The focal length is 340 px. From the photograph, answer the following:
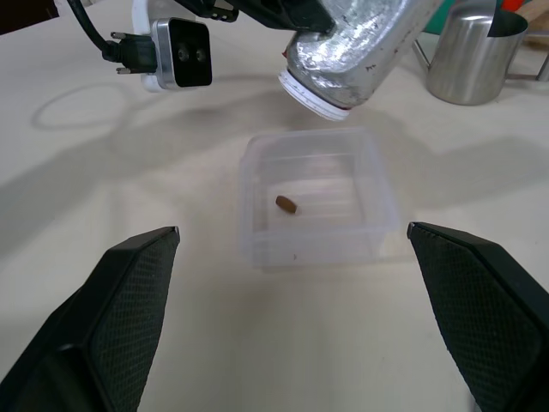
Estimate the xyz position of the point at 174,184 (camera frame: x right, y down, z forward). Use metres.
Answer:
(-0.096, -0.020, 0.336)

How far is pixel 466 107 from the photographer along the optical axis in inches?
14.93

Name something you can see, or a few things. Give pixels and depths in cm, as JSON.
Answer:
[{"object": "brown pellet", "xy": [285, 202], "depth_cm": 29.4}]

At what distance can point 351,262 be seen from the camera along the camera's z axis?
259mm

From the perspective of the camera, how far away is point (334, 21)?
204mm

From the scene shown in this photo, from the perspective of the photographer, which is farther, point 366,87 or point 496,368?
point 366,87

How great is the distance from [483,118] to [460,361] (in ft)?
1.21

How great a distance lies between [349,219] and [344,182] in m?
0.04

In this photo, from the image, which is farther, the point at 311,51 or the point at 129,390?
the point at 311,51

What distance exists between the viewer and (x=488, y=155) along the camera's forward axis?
0.33 m

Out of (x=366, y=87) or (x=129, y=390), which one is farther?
(x=366, y=87)

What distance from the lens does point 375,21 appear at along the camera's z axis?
19.5 cm

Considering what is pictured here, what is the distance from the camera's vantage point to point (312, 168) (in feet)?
1.09

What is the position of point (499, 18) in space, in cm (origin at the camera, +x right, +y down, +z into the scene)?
(23.1, -18.9, 34.2)

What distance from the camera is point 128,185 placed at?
340 millimetres

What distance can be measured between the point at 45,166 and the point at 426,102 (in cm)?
43.6

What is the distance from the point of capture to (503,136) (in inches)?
13.46

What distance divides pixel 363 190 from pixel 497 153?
14.2 centimetres
